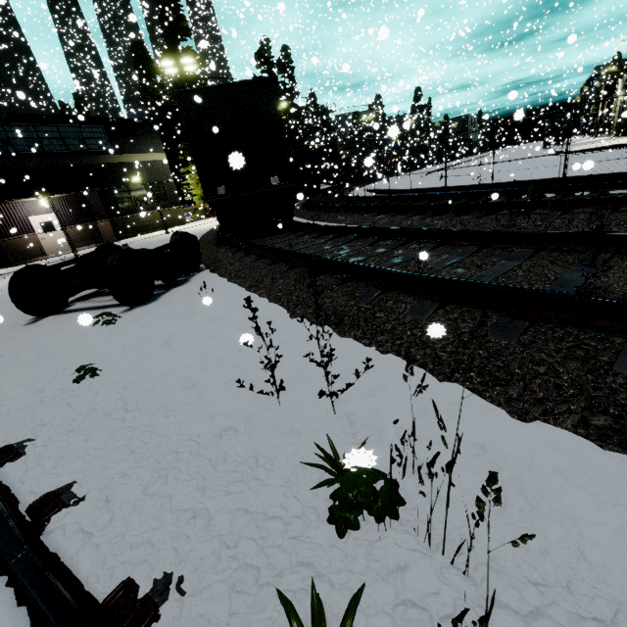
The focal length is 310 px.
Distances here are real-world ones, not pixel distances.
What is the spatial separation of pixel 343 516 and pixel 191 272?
7034 mm

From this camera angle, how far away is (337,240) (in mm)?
7555

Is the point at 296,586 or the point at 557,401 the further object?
the point at 557,401

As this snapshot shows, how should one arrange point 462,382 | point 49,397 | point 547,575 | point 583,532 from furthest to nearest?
point 49,397 > point 462,382 > point 583,532 > point 547,575

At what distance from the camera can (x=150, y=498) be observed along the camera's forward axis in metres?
1.70

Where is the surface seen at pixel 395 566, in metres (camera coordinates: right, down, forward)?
(0.32, 1.01, 1.25)

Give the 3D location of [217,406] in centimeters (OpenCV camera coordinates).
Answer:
(-76, 74, 250)

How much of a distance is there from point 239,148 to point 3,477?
10628mm

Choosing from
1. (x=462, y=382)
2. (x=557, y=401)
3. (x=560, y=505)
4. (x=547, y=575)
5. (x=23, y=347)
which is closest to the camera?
(x=547, y=575)

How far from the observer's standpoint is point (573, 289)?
10.0 ft

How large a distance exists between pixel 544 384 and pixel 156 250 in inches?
247

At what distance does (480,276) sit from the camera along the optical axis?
378 centimetres

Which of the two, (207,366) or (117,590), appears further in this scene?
(207,366)

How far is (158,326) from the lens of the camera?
14.6 ft

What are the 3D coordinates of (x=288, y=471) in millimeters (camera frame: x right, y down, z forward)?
(-145, 921, 1824)

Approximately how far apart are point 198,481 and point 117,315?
13.3ft

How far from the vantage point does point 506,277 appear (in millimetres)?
3652

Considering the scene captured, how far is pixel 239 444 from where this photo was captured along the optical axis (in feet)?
6.81

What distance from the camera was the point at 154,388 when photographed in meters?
2.92

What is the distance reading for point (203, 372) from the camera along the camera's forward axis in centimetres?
304

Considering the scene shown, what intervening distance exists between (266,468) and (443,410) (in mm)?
1167

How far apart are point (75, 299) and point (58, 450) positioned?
20.5 ft

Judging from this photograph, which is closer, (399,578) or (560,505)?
(399,578)
